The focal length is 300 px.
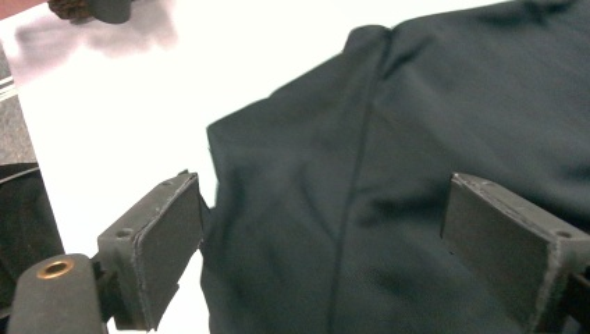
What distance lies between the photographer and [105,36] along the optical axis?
0.202 meters

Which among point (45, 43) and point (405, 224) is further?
point (45, 43)

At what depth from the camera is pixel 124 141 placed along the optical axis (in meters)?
0.166

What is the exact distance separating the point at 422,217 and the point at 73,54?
0.231 meters

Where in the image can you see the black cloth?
[388,139]

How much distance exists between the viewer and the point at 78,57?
194 mm

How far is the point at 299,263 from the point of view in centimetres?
12.9

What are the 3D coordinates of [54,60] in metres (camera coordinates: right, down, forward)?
(-0.155, -0.069, 0.194)

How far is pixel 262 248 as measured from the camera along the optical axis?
13.3cm

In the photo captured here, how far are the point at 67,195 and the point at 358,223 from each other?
14.5 centimetres

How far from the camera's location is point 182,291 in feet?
0.431

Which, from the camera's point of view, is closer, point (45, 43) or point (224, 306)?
point (224, 306)

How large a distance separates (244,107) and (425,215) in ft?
0.357

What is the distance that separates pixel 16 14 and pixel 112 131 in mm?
134

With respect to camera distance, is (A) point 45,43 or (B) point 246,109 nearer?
(B) point 246,109

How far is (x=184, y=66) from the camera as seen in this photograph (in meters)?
0.189

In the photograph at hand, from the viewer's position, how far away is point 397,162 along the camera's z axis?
0.143 metres

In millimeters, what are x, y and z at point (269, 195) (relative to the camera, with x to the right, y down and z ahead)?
(-12, 14, 144)
